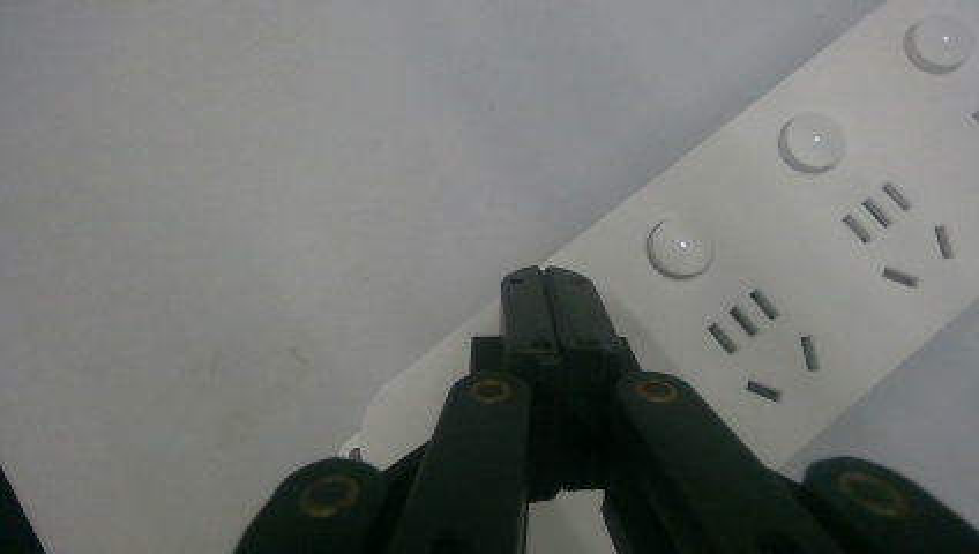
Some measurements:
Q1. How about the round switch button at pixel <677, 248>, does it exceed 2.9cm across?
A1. No.

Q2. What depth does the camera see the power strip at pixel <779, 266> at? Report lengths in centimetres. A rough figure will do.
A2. 12cm.

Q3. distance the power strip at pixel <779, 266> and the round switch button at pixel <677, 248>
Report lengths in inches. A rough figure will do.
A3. 1in.

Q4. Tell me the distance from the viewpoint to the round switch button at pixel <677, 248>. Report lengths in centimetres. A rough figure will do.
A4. 12cm.

